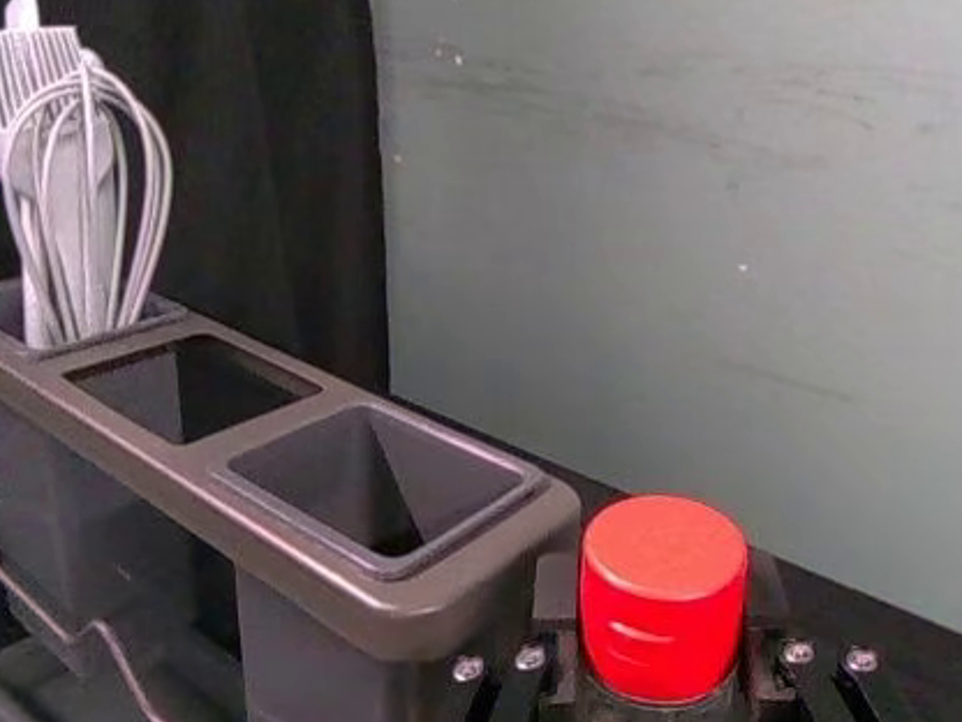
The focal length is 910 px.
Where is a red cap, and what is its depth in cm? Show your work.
Pixel: (662, 584)
Endpoints: (664, 496), (664, 706)
Size in pixels = 706 - 496 = 210 px
True size ≈ 3.0 cm
Distance from the camera = focal length × true size / size in pixels = 910 × 3.0 / 210 = 13.0 cm
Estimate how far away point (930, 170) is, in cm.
66.1
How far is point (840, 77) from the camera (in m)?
0.682
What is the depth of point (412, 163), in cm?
95.8
